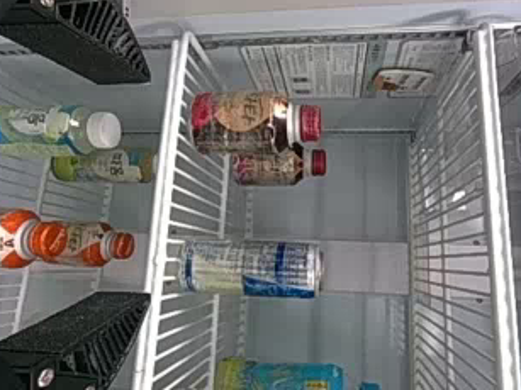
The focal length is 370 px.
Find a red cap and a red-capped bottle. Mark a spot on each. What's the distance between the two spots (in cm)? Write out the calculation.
Red cap: pixel (311, 122), depth: about 36.1 cm
Red-capped bottle: pixel (260, 170), depth: about 50.5 cm
Gap in the image plane: about 7.2 cm
Depth gap = 50.5 - 36.1 = 14.4 cm
Straight-line distance = sqrt(gap in the image plane^2 + depth gap^2) = sqrt(7.2^2 + 14.4^2) = 16.1 cm
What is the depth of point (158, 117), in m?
0.614
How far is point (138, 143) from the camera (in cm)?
68.9
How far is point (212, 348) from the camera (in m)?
0.450
